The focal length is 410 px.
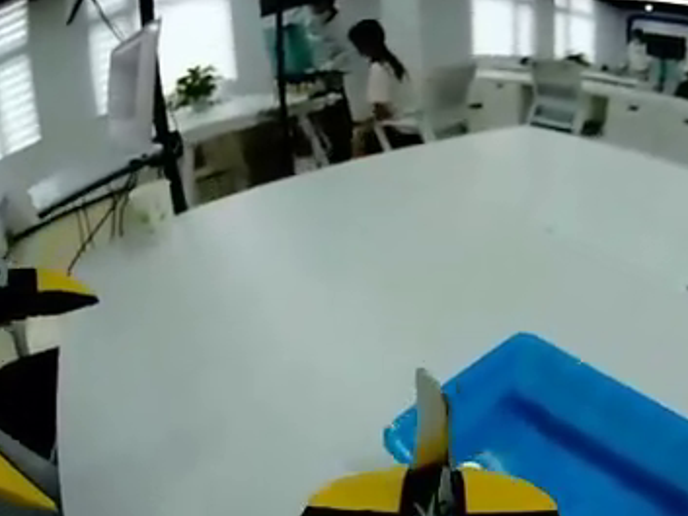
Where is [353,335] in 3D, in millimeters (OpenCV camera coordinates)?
(7, 67, 354)

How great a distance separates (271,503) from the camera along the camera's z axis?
220 mm

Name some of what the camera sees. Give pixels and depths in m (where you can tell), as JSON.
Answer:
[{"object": "tweezers", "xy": [429, 435]}, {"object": "container", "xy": [581, 472], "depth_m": 0.195}]

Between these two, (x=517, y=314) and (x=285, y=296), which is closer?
(x=517, y=314)

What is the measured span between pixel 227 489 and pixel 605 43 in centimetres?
660.9

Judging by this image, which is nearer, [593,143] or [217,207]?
[217,207]

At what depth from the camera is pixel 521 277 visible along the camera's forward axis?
15.59 inches

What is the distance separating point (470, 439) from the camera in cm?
23.7

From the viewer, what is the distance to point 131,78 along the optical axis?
2.311 ft

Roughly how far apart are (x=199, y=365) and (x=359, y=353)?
0.472ft

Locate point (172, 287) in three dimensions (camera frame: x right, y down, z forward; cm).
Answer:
(-21.1, 3.4, 47.4)

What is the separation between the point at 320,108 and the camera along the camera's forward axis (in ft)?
7.08

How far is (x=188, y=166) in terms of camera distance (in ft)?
6.49

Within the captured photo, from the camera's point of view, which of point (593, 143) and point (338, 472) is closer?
point (338, 472)

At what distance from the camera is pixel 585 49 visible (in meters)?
4.77

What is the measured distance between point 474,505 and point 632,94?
9.018 feet

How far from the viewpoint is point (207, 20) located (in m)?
3.53

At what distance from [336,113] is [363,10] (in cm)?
249.7
